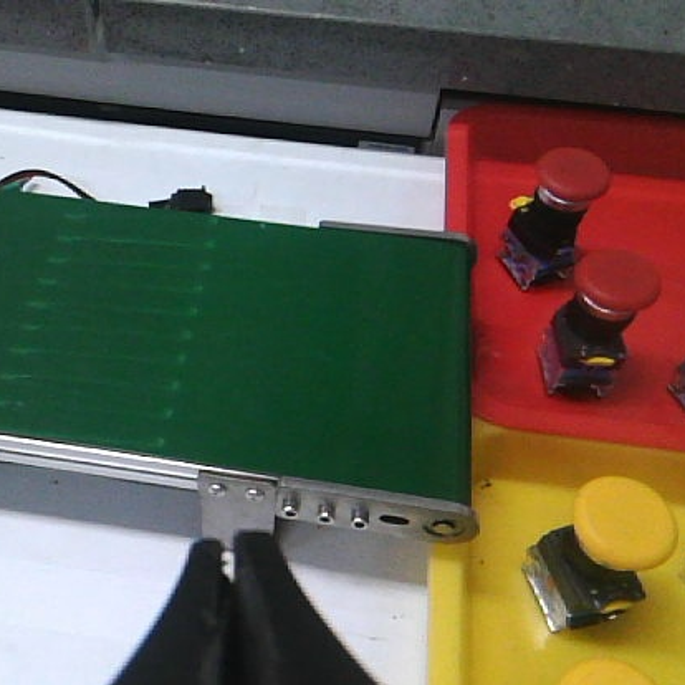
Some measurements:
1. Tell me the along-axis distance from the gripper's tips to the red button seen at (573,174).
33.3 cm
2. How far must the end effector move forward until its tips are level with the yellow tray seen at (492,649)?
19.3 cm
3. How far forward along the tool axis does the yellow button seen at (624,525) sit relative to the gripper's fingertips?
16.9 cm
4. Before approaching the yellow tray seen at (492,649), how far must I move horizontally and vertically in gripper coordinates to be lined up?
Right by 11.1 cm, then down by 16.3 cm
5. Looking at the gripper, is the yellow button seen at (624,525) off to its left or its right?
Right
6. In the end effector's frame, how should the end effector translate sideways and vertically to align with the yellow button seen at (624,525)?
Right by 14.4 cm, then down by 8.7 cm
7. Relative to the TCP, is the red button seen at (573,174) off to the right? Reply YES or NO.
YES
